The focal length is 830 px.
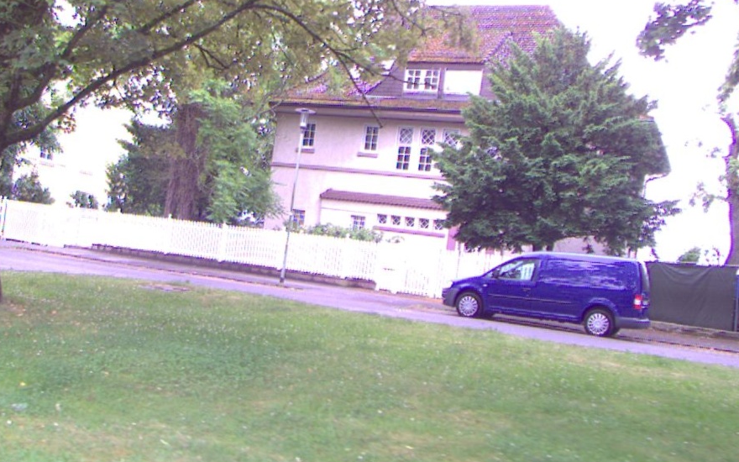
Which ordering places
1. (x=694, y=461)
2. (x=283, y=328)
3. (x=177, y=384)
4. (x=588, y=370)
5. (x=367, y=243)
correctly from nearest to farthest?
(x=694, y=461) < (x=177, y=384) < (x=588, y=370) < (x=283, y=328) < (x=367, y=243)

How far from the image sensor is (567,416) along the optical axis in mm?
7804

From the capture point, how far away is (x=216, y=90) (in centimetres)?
2683

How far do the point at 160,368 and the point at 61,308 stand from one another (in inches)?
154

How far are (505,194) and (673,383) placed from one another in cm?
1475

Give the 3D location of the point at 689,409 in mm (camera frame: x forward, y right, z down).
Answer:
(8617, 3188, 1736)

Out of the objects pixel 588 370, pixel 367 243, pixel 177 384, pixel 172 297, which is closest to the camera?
pixel 177 384

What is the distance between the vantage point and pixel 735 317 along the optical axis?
23.2 metres

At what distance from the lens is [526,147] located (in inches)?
991

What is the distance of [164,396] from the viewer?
24.0 ft

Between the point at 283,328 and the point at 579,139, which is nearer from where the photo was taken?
the point at 283,328

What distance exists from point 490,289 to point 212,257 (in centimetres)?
1228

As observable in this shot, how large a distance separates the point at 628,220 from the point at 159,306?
15.6m

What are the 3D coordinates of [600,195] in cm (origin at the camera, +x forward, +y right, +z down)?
(2326, 618, -91)

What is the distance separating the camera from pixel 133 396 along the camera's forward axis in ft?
23.7

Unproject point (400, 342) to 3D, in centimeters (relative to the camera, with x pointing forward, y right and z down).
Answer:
(1190, 42, 153)

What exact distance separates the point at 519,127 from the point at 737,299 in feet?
24.3

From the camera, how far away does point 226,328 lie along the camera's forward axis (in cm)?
1163

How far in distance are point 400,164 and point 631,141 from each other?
43.3ft

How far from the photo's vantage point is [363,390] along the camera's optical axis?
8.23 metres

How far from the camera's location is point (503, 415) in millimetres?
7615

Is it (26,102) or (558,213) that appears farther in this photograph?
(558,213)

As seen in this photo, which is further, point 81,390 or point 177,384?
point 177,384
